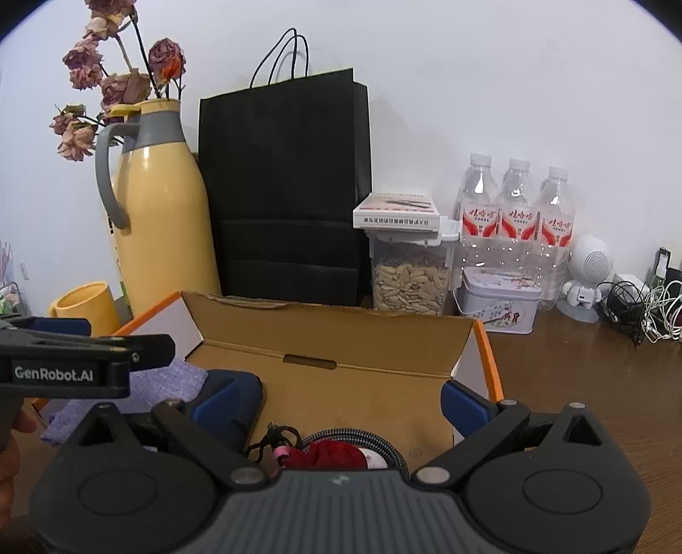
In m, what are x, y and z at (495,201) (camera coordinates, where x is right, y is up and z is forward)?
(0.222, 0.153, 0.402)

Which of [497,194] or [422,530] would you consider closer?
[422,530]

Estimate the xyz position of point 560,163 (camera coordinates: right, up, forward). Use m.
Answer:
(0.344, 0.226, 0.373)

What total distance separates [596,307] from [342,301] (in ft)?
1.423

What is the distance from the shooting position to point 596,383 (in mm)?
268

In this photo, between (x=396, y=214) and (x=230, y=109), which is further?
(x=230, y=109)

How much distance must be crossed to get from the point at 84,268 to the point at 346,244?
0.880m

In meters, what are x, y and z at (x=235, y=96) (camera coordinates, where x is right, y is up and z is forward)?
(-0.152, 0.302, 0.362)

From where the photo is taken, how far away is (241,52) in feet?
1.335

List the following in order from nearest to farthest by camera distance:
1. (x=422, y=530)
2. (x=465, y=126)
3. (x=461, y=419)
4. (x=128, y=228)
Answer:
1. (x=422, y=530)
2. (x=461, y=419)
3. (x=128, y=228)
4. (x=465, y=126)

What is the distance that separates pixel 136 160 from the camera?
11.26 inches

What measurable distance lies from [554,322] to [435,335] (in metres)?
0.257

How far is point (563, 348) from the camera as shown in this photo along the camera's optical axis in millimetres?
336

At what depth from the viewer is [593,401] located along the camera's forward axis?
0.802ft

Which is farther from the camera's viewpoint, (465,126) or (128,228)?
(465,126)

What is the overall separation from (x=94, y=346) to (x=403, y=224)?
0.307 meters

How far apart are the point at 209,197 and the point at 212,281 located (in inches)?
5.46

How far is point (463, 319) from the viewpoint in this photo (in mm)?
270

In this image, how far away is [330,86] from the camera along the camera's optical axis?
317 mm

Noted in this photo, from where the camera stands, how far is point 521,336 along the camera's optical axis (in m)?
0.368

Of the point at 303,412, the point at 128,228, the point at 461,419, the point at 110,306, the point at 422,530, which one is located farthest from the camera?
the point at 110,306

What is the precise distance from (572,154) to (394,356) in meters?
0.430

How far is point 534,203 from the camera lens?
0.391m
